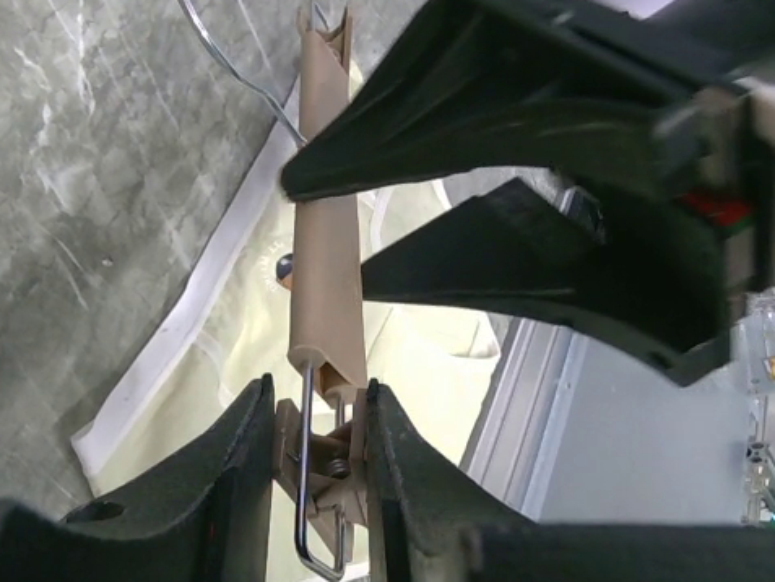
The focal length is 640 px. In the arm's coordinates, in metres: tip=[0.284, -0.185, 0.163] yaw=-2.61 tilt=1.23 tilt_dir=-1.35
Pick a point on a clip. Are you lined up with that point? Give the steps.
Clip: at (324, 454)
Going straight down, the gripper lands at: (100, 423)
Gap right in the image ~ 0.003 m
Gap up in the image ~ -0.013 m
Image right, in the arm's axes = (cos(yaw), sin(yaw)) = (cos(-2.61), sin(-2.61)) = (-0.862, -0.507)
Image up, in the arm's axes = (-sin(yaw), cos(yaw)) = (0.507, -0.862)
Move = gap right * image right + gap up * image up = 0.003 * (-0.862, -0.507) + (-0.013) * (0.507, -0.862) = (-0.009, 0.010) m
New position = tip + move = (0.284, -0.185) + (-0.009, 0.010) = (0.275, -0.175) m
Length of the move = sqrt((-0.009)**2 + 0.010**2) = 0.013 m
Lined up (within 0.02 m)? 0.013 < 0.02, so yes
